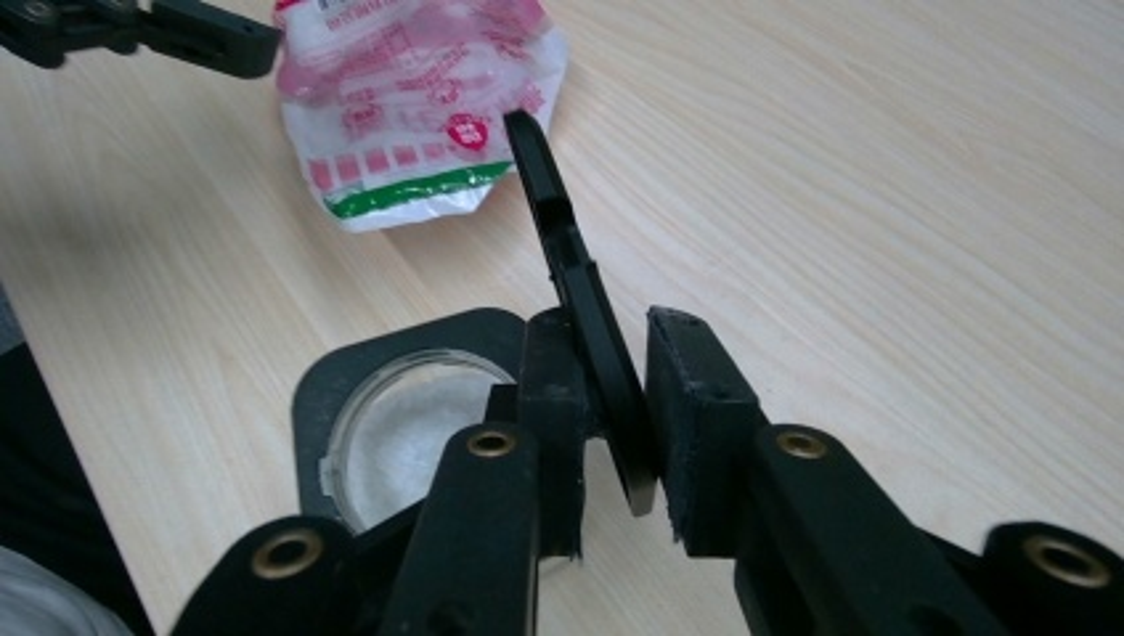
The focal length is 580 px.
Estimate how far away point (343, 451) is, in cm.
16.0
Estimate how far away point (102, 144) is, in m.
0.321
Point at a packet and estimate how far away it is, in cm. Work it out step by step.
Pixel: (406, 72)
Endpoints: (284, 115), (550, 115)
Span in pixels = 550 − 284 = 266 px
True span ≈ 13.3 cm
Depth = focal length × true span / span in pixels = 580 × 13.3 / 266 = 29.0 cm
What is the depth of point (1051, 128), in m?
0.304
